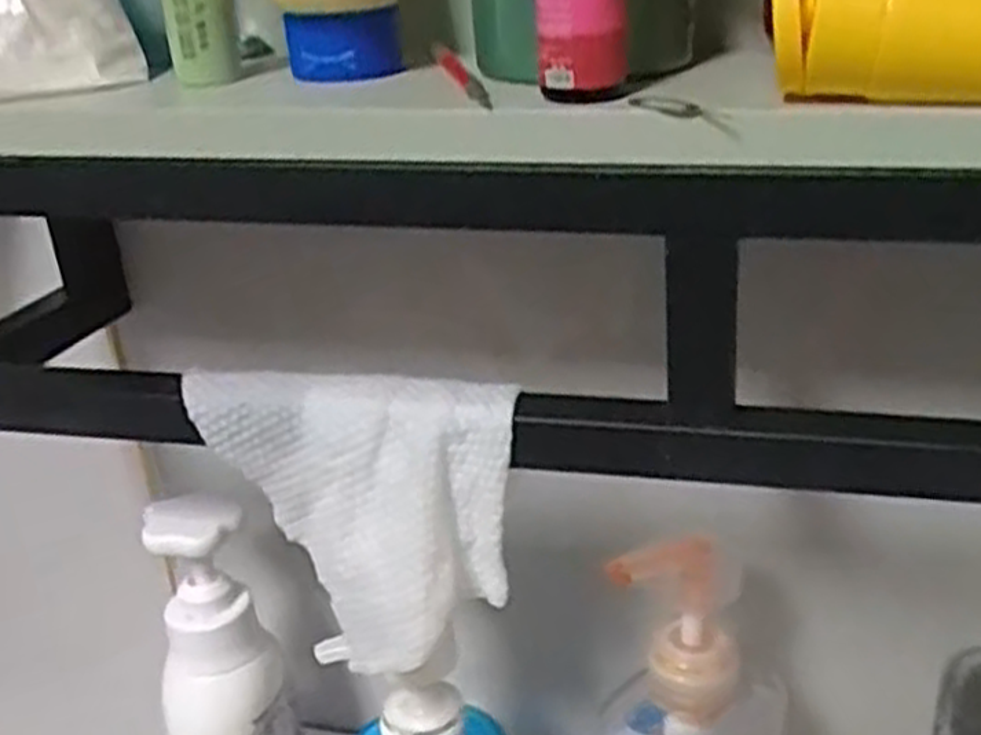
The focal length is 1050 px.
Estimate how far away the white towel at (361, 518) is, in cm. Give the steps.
Opposite edges: (182, 395), (517, 395)
Real size ≈ 11.5 cm
Size in the image = 517 − 182 = 335 px
Depth = focal length × real size ÷ size in the image = 1050 × 11.5 ÷ 335 = 36.0 cm
